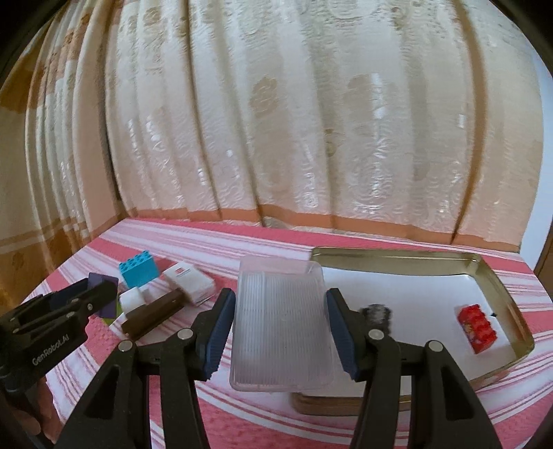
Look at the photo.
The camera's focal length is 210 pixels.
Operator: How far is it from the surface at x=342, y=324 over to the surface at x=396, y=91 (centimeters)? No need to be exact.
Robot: I get 35 centimeters.
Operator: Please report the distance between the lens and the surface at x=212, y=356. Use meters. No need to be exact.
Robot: Estimated at 0.07 meters.
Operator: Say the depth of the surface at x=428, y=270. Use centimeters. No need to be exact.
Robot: 26 centimeters or so.
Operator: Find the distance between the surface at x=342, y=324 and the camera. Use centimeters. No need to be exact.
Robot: It's 9 centimeters away.
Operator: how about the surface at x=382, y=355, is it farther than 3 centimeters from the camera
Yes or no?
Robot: Yes
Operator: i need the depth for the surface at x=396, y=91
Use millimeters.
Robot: That's 241 millimeters.
